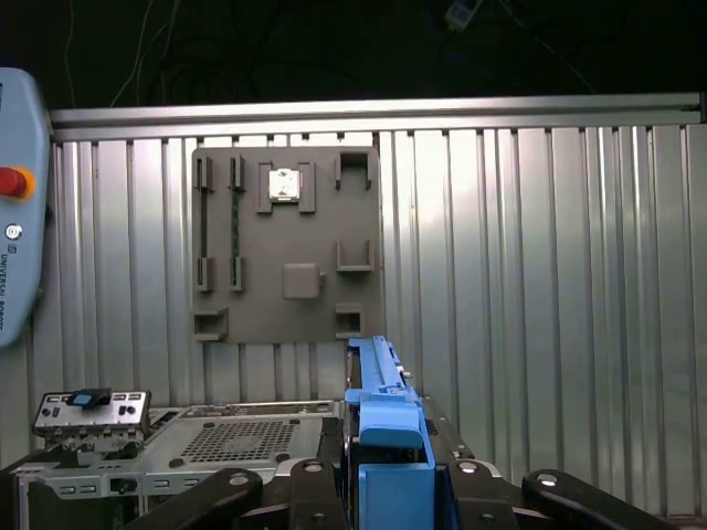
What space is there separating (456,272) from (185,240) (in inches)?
12.22

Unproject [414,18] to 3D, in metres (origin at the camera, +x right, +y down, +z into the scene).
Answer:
(0.188, -0.777, 1.331)

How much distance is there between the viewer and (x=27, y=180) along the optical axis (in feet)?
1.486

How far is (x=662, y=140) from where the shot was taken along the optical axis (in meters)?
0.506

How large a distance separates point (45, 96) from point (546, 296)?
153.8 cm

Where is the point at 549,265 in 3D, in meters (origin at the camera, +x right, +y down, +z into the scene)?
(0.226, -0.006, 0.501)

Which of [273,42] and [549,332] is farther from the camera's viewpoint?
[273,42]

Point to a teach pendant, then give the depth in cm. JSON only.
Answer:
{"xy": [17, 210], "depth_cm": 45.3}

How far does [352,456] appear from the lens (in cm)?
12.4

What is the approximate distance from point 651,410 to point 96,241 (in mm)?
666

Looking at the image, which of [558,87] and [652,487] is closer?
[652,487]

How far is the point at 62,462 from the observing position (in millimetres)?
344

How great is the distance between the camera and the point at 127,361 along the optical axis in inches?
19.31

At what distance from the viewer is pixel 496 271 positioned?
1.638 ft

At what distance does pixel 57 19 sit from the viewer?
52.37 inches

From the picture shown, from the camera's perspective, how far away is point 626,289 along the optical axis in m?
0.503

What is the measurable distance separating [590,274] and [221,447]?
43.3 centimetres

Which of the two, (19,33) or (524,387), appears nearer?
(524,387)
